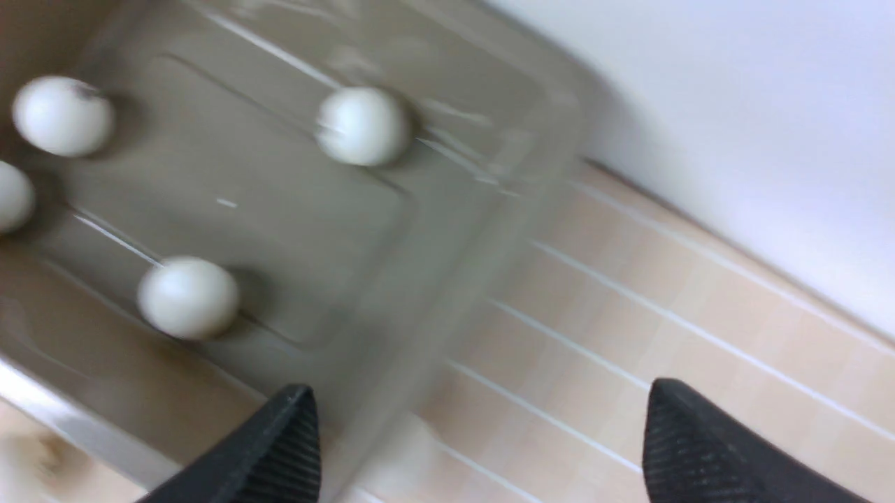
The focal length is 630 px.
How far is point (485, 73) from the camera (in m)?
0.27
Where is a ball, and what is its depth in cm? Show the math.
Pixel: (63, 112)
Edge pixels: (51, 152), (75, 80)
Span in the image = sqrt((75 - 51)**2 + (152 - 80)**2) = 76 px
True span ~ 3.8 cm
Distance = focal length * true span / span in the image = 630 * 3.8 / 76 = 31.5 cm
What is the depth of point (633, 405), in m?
0.33
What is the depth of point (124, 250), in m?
0.33
